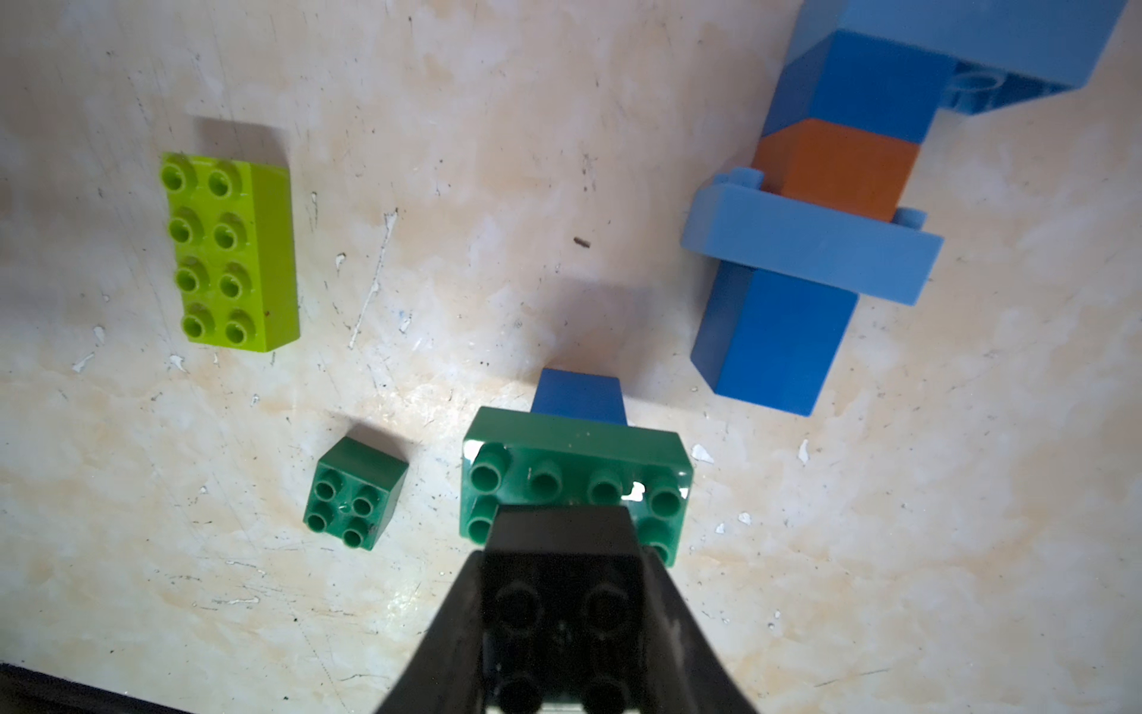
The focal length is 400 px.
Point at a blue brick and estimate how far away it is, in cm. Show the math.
Position in the image: (771, 333)
Opposite edges: (754, 403), (787, 276)
Span in the image = √((787 - 754)² + (403 - 276)²) = 131 px
True span ≈ 3.8 cm
Distance = focal length · true span / span in the image = 400 · 3.8 / 131 = 11.6 cm
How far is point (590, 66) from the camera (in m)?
0.136
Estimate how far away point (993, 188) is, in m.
0.136
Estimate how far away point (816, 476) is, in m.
0.168
